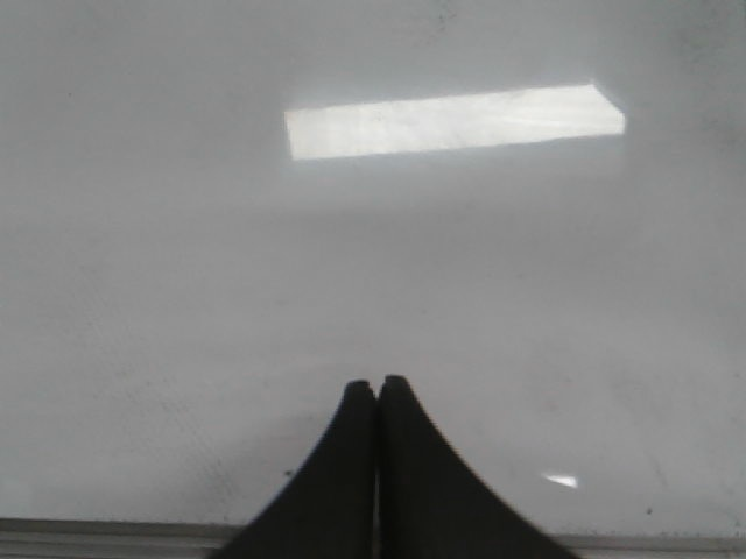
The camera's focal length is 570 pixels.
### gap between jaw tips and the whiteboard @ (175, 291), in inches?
roughly 2.8 in

